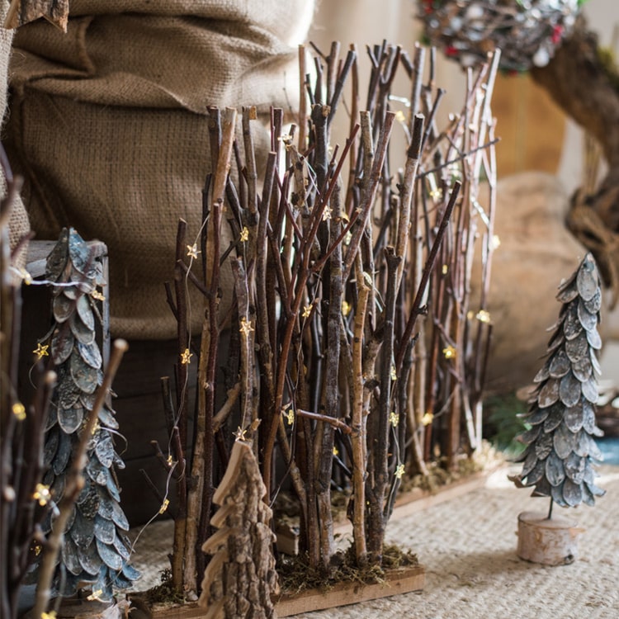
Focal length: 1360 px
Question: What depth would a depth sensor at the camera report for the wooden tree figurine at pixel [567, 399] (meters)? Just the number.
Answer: 1.28

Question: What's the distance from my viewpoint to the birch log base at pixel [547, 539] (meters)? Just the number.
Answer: 1.31

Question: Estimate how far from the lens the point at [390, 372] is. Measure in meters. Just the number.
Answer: 1.21

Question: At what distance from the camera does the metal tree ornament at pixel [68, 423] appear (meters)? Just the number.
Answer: 1.08

